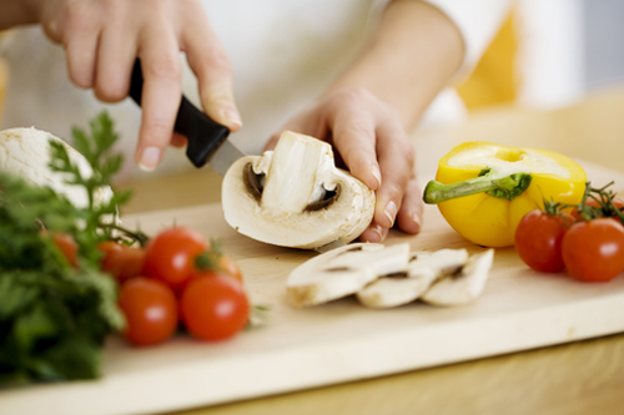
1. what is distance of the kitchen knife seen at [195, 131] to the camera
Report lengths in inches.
The kitchen knife seen at [195, 131] lies at roughly 22.5 in from the camera.
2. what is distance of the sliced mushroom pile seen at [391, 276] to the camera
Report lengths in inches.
The sliced mushroom pile seen at [391, 276] lies at roughly 18.7 in from the camera.
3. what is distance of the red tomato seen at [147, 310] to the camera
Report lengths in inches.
The red tomato seen at [147, 310] lies at roughly 16.7 in from the camera.
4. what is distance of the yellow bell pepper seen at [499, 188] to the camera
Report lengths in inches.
The yellow bell pepper seen at [499, 188] lies at roughly 21.3 in from the camera.
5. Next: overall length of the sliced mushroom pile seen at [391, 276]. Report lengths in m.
The real-world length of the sliced mushroom pile seen at [391, 276] comes to approximately 0.100 m.
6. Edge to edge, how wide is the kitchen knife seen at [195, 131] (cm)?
The kitchen knife seen at [195, 131] is approximately 2.8 cm in width.
